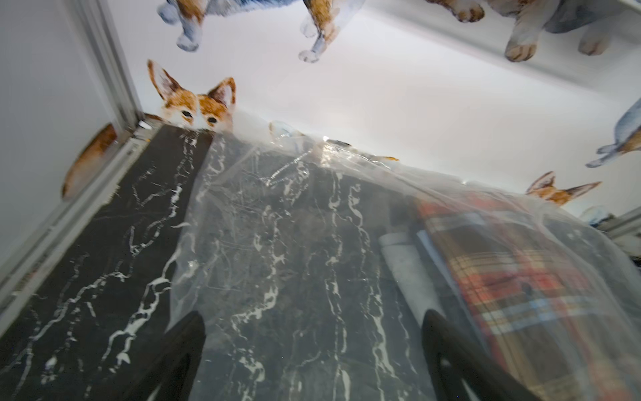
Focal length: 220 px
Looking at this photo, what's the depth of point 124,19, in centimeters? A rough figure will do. About 29 centimeters
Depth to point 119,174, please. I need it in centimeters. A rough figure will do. About 35 centimeters
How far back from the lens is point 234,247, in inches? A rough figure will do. About 12 inches
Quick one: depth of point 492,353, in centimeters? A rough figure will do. About 24 centimeters
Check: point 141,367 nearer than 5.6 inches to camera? Yes
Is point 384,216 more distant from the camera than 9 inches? Yes
